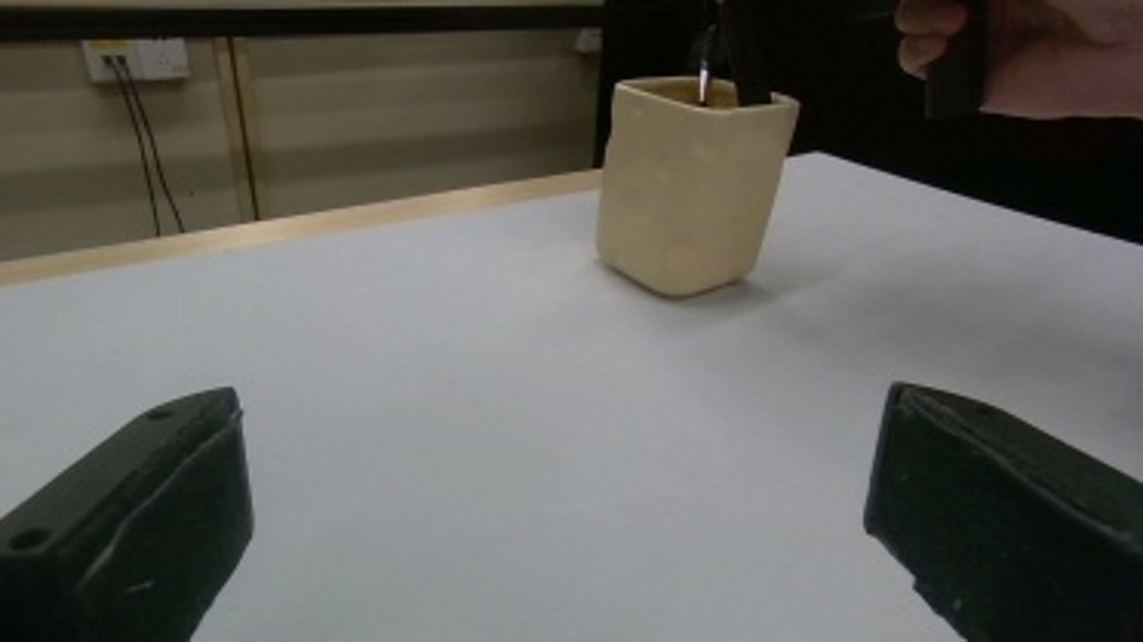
> open gripper how much for the beige cup at (692, 158)? (Unit: metres) Reply in plain English.
Around 0.098 m, I'd say.
> What's the depth of the beige cup at (692, 158) in this frame? (Unit: metres) Reply in plain English.
Estimated at 0.344 m.
